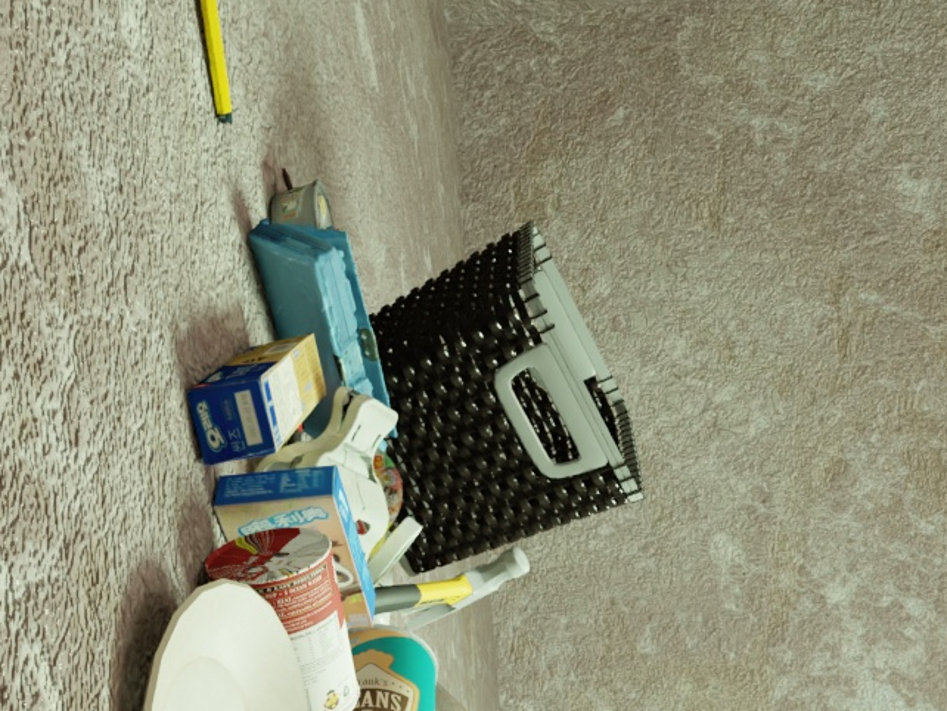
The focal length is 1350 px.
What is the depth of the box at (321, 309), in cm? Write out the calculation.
Endpoints: (262, 220), (324, 429)
Physical size ≈ 19.0 cm
Apparent size = √((324 − 262)² + (429 − 220)²) = 218 px
Distance from the camera = focal length × physical size ÷ apparent size = 1350 × 19.0 ÷ 218 = 117.7 cm
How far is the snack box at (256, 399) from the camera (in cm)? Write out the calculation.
Endpoints: (190, 417), (324, 383)
Physical size ≈ 10.3 cm
Apparent size = √((324 − 190)² + (417 − 383)²) = 138 px
Distance from the camera = focal length × physical size ÷ apparent size = 1350 × 10.3 ÷ 138 = 100.8 cm
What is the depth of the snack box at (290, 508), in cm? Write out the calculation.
Endpoints: (216, 480), (371, 624)
Physical size ≈ 15.5 cm
Apparent size = √((371 − 216)² + (624 − 480)²) = 212 px
Distance from the camera = focal length × physical size ÷ apparent size = 1350 × 15.5 ÷ 212 = 98.7 cm
